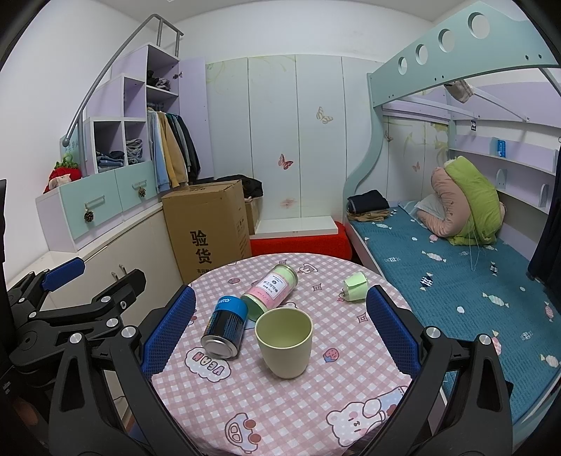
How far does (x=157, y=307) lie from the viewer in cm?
104.4

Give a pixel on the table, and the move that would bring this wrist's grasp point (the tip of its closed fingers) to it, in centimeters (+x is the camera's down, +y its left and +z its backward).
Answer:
(281, 403), offset (22.5, 0.1, -10.8)

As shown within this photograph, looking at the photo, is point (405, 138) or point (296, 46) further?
point (405, 138)

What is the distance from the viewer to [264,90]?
1.53 m

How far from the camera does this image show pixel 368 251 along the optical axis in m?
1.24

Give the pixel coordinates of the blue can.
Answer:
(225, 326)

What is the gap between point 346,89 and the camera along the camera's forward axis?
1482mm

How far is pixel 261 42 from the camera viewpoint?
4.423ft

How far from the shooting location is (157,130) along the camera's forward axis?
3.759 feet

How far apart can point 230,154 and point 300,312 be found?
5.516 feet

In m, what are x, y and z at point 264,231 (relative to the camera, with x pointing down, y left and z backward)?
(0.042, 0.130, -1.688)

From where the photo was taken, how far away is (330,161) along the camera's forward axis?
172.9 cm

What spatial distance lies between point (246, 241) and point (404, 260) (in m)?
1.00

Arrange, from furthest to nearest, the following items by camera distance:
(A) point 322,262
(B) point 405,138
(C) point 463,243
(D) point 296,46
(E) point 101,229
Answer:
(B) point 405,138 → (D) point 296,46 → (C) point 463,243 → (E) point 101,229 → (A) point 322,262

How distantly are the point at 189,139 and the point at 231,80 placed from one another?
623 mm

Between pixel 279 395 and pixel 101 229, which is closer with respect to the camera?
pixel 279 395

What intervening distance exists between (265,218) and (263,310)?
1574 mm

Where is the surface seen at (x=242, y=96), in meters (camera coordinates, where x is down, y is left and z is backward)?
(-1.078, 0.323, -1.548)

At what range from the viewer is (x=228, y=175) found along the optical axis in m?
1.80
